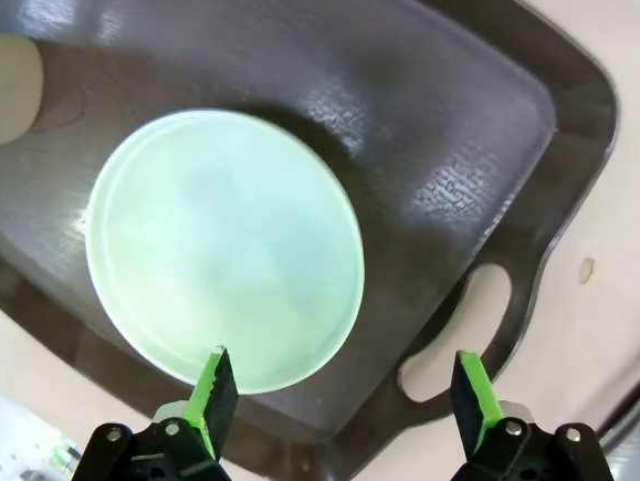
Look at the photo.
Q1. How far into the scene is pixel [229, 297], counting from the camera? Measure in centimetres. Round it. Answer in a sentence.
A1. The camera sees pixel [229, 297] at a depth of 17 cm.

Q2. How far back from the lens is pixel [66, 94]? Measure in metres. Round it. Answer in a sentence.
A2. Pixel [66, 94] sits 0.19 m from the camera.

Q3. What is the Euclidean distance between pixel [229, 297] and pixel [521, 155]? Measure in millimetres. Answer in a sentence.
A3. The real-world distance between pixel [229, 297] and pixel [521, 155] is approximately 146 mm.

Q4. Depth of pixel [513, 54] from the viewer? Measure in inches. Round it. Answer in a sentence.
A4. Pixel [513, 54] lies at roughly 6 in from the camera.

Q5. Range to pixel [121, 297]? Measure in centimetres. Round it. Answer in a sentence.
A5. The depth of pixel [121, 297] is 16 cm.

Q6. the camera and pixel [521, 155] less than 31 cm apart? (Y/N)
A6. Y.

